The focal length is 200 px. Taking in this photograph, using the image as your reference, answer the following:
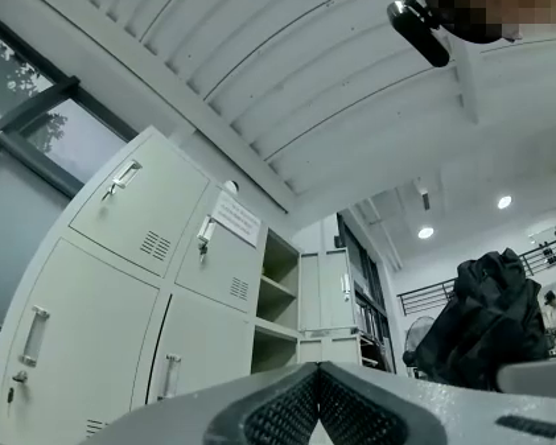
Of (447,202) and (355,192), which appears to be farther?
(447,202)

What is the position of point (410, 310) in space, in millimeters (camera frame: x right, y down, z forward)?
(4088, 2650, 4909)

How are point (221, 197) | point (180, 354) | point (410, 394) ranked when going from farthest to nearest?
point (221, 197) > point (180, 354) > point (410, 394)

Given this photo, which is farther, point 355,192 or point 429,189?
point 429,189

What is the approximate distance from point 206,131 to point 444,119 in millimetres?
1939

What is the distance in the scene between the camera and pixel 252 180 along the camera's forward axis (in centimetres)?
185.9

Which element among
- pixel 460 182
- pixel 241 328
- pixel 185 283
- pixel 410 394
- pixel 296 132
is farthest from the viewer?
pixel 460 182

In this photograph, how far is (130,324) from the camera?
364 mm

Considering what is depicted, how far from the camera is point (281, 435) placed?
0.178 ft

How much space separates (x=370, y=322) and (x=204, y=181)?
4.193 m

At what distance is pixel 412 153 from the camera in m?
1.491

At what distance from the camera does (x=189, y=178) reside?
703 mm

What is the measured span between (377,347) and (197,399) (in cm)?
245.4

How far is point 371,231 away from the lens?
5.315 m

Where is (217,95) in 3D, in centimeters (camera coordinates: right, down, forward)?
(-50.6, -103.1, 154.8)

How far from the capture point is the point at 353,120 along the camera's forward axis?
154.7 cm

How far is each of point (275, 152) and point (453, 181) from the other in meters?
4.687

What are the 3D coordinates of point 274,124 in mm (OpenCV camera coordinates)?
(-49, -833, 1688)

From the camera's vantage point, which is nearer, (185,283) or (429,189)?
(185,283)

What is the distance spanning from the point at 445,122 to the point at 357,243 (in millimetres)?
4375

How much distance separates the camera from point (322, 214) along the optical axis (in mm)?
1984

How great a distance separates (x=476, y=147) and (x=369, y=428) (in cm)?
212.8

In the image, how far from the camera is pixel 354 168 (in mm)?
1756
